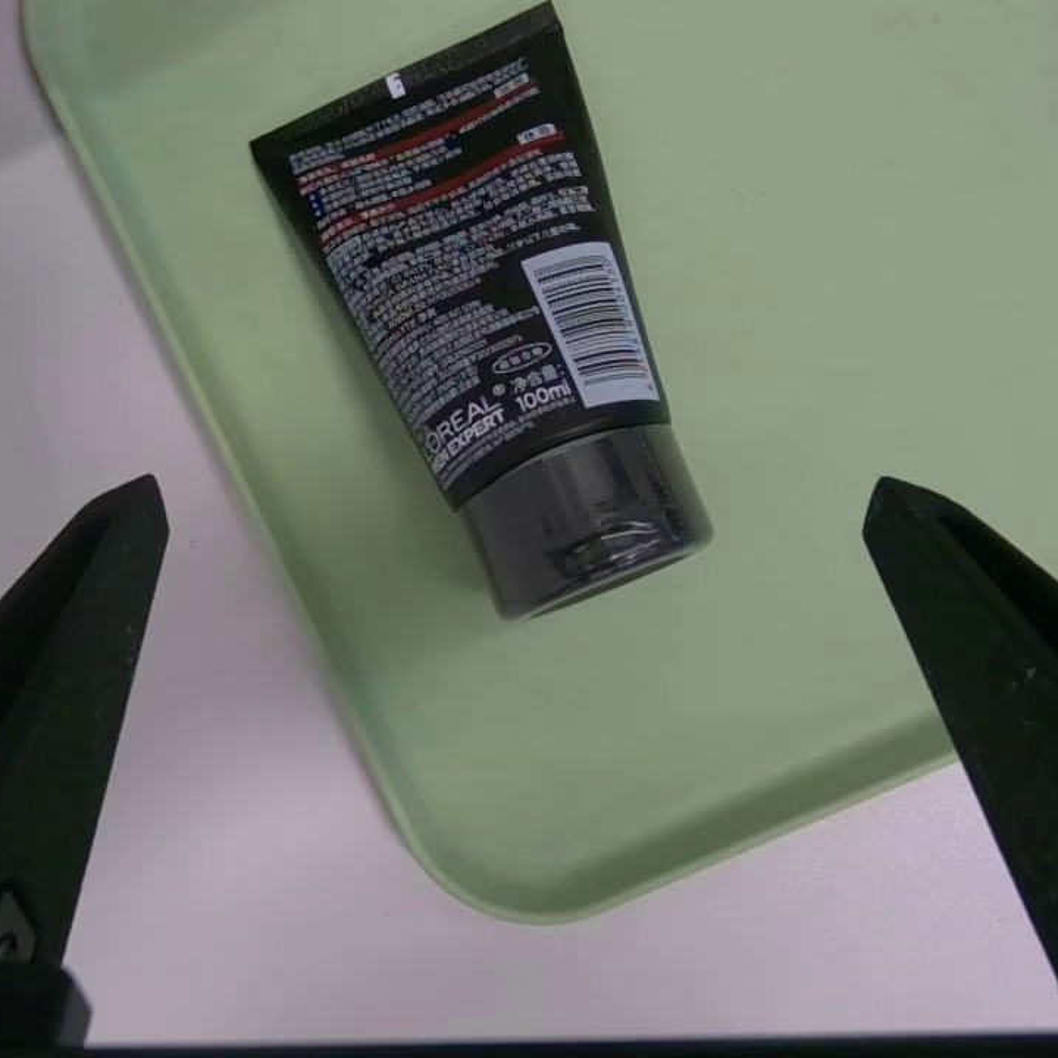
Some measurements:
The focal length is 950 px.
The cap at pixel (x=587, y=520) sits 182 mm from the camera.
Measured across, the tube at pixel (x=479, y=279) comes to 56 mm.
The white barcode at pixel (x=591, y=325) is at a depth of 188 mm.
